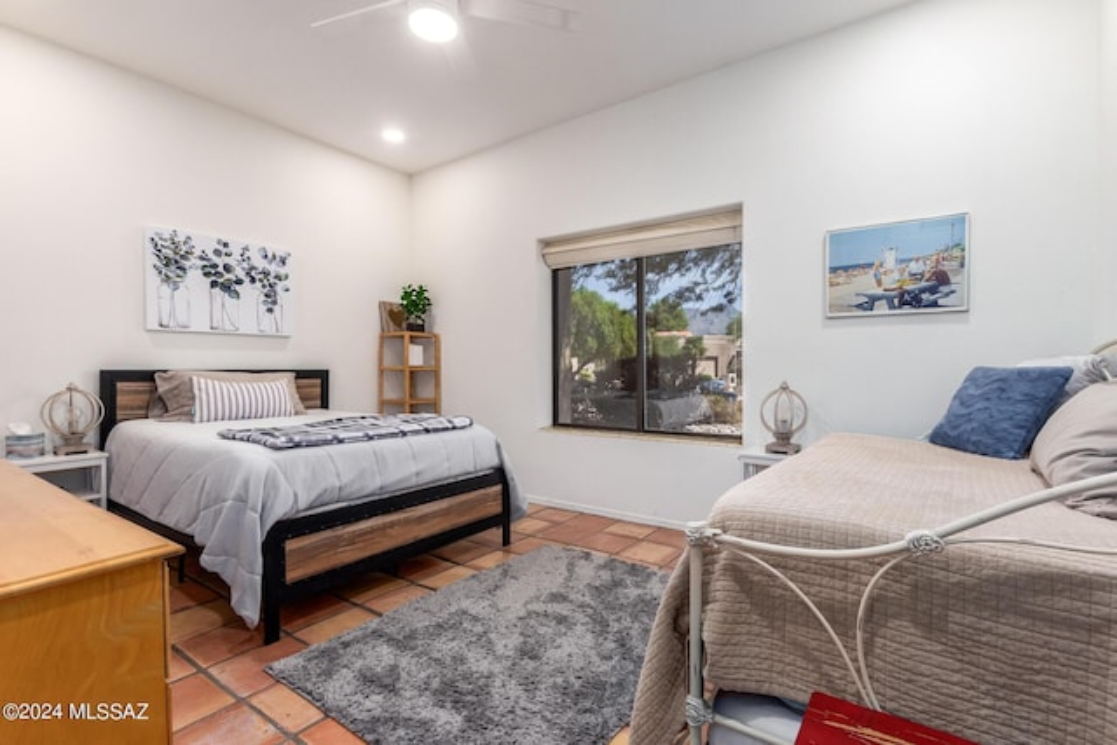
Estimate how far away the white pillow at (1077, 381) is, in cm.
189.8
